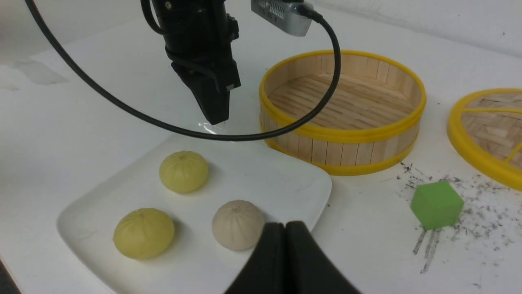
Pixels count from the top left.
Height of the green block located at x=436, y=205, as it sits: 0.034m
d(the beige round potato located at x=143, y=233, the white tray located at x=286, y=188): 0.165m
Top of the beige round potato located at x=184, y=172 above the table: 0.043m
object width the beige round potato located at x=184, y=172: 0.055m
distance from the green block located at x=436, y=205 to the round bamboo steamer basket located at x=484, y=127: 0.179m
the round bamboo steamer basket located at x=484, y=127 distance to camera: 0.478m
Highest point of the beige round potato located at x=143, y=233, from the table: 0.043m
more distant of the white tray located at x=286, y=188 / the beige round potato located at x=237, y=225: the white tray
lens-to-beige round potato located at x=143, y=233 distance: 0.347m
